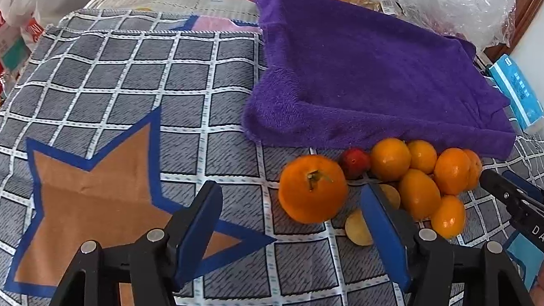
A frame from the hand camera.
Question: How far is the larger orange @ (313, 189) located from the small red tomato @ (354, 160)? Roughly is fine.
Answer: The distance is about 5 cm.

Question: Compare the depth of the larger orange @ (313, 189) and the blue tissue pack @ (504, 72); which is closer to the camera?
Answer: Closer: the larger orange

Question: In the real world, how wide is the larger orange @ (313, 189)? Roughly is fine.
Answer: My estimate is 4 cm.

